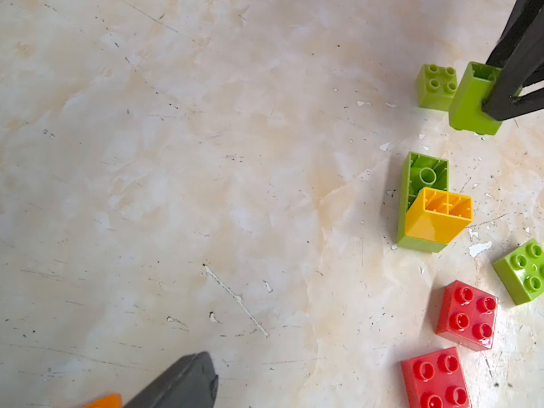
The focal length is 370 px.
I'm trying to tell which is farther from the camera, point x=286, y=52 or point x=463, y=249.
point x=286, y=52

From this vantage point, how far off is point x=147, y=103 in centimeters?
31

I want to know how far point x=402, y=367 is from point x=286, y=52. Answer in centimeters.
25

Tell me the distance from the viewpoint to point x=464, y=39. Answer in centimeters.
33

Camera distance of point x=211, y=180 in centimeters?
28

